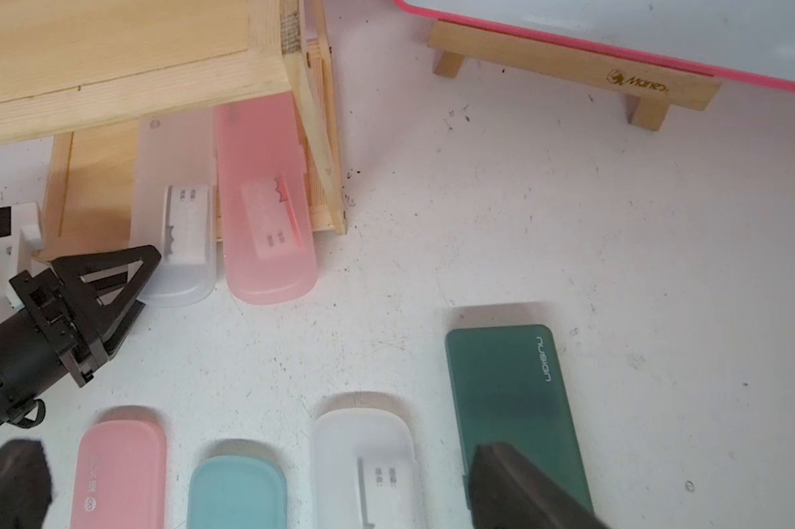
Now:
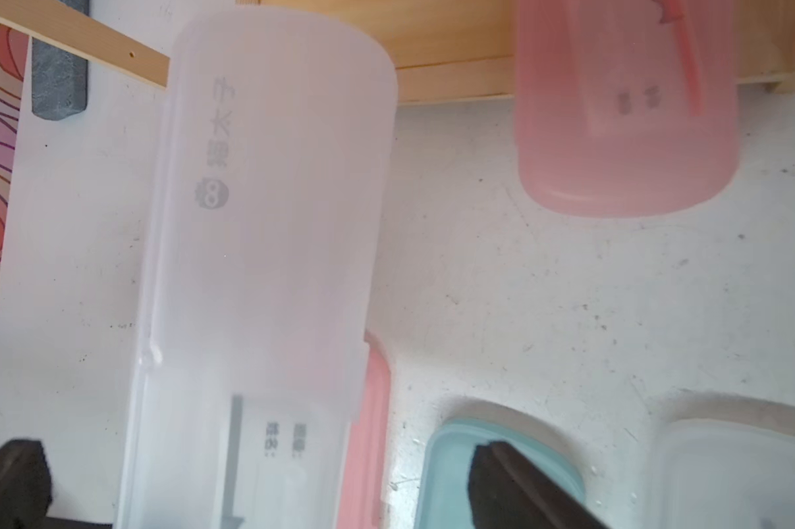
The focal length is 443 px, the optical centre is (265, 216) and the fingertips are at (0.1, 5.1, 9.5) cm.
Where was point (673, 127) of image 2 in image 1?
[292, 251]
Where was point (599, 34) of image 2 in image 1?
[256, 206]
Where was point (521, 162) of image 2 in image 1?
[228, 275]
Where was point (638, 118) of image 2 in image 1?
[277, 247]
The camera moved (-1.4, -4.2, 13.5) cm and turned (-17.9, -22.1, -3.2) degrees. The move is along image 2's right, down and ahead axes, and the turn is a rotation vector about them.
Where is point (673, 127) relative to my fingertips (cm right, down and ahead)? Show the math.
Same point in image 1: (292, 251)
Lens distortion: small
Corrected for the turn = (292, 251) rotated by (17.9, 22.1, 3.2) degrees = (484, 112)
Parallax in x = 484 - 673 = -189 px
Pixels from centre = 484 - 265 = 219 px
Depth = (focal length * move right - pixels from centre * move ahead) / parallax = (443 * (-1.4) - 219 * 13.5) / (-189) = (-620.2 - 2956.5) / (-189) = -3576.7 / (-189) = 18.9 cm
Right of the camera: about 17.5 cm
Down from the camera: about -3.5 cm
From the fingertips = (right, down, depth) - fingertips = (17.5, -3.5, 18.9) - (0.1, 5.1, 9.5) = (17.4, -8.6, 9.4) cm
Is that point where the fingertips would close? no
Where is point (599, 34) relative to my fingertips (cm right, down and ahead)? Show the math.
Same point in image 1: (256, 206)
Lens distortion: small
Corrected for the turn = (256, 206) rotated by (17.9, 22.1, 3.2) degrees = (446, 58)
Parallax in x = 446 - 599 = -153 px
Pixels from centre = 446 - 265 = 181 px
Depth = (focal length * move right - pixels from centre * move ahead) / parallax = (443 * (-1.4) - 181 * 13.5) / (-153) = (-620.2 - 2443.5) / (-153) = -3063.7 / (-153) = 20.0 cm
Right of the camera: about 15.1 cm
Down from the camera: about -7.7 cm
From the fingertips = (right, down, depth) - fingertips = (15.1, -7.7, 20.0) - (0.1, 5.1, 9.5) = (15.0, -12.8, 10.5) cm
Is that point where the fingertips would close? no
